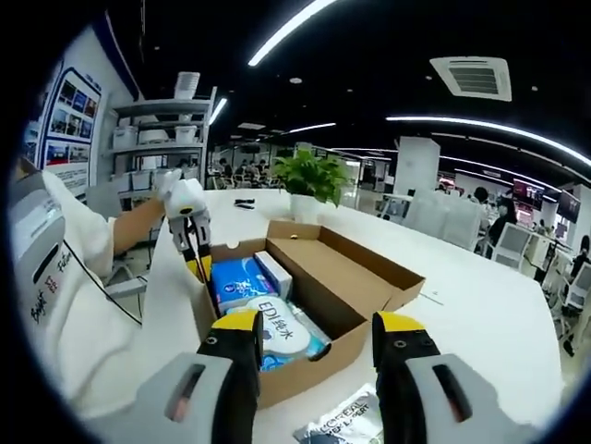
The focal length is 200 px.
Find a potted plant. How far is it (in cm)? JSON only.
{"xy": [314, 180], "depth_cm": 82.6}
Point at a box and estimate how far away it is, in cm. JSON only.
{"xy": [369, 277], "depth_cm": 34.9}
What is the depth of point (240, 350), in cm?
6.8
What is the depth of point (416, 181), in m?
4.90
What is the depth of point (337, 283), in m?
0.29
